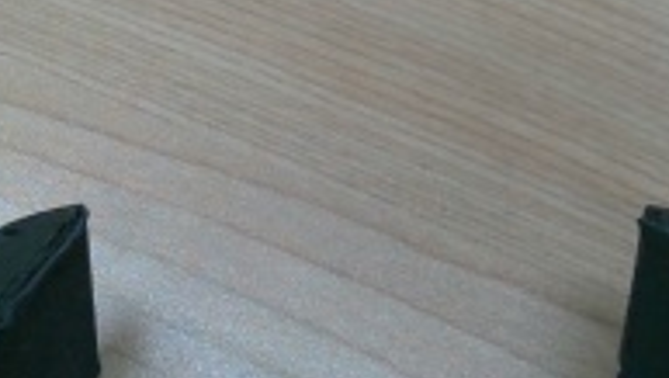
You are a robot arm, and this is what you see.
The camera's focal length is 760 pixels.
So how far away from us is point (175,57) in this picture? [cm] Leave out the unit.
12.9
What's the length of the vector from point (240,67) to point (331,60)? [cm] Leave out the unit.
1.5
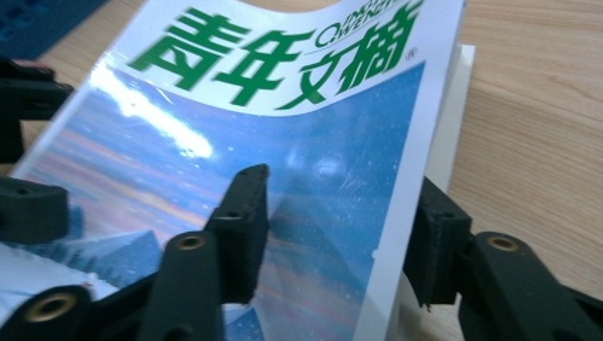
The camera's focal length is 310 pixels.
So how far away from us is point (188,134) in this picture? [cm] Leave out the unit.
15.1
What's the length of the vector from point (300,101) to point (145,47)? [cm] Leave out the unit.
10.1
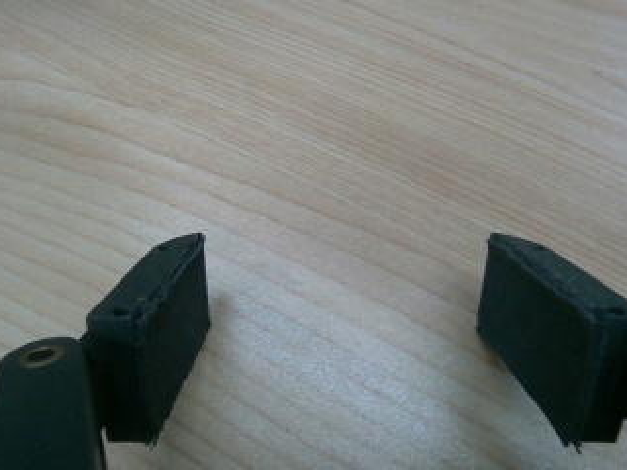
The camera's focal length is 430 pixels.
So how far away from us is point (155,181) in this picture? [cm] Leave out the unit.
12.6
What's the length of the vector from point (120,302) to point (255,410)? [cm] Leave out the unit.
4.5
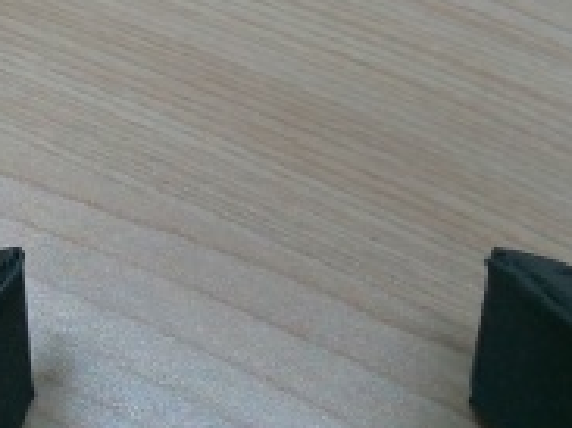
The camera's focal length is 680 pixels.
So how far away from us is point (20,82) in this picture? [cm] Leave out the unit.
13.2
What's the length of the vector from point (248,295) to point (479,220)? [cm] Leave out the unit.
4.4
